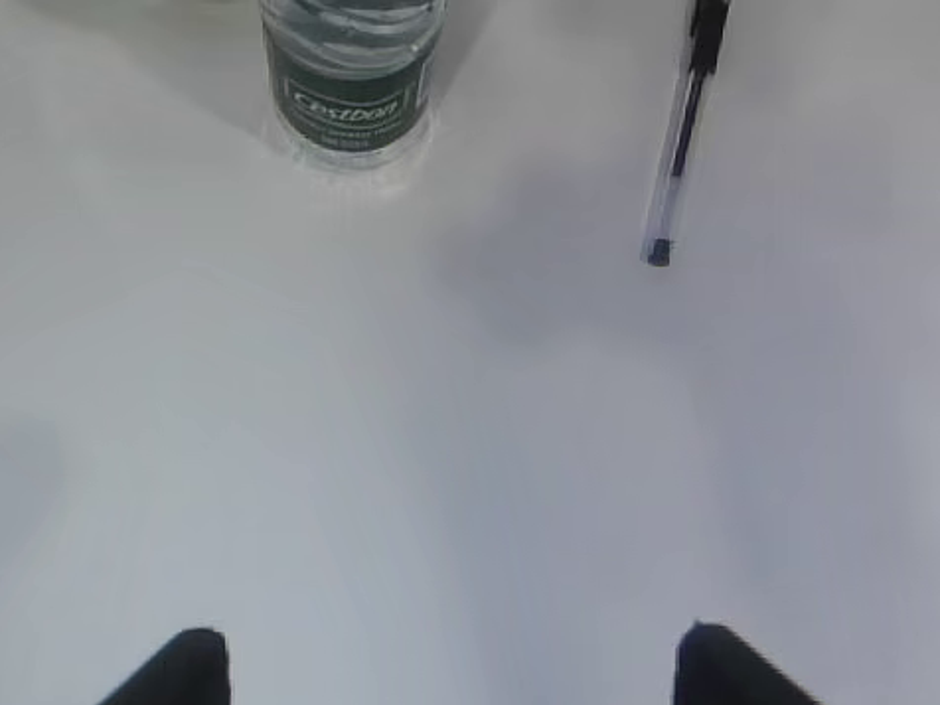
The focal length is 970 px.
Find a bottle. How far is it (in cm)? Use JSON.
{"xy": [348, 60], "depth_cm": 29.7}
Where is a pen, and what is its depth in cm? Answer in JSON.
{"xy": [664, 186], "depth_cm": 39.1}
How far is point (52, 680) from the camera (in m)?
0.344
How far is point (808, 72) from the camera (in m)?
0.404
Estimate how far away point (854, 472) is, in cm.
38.3
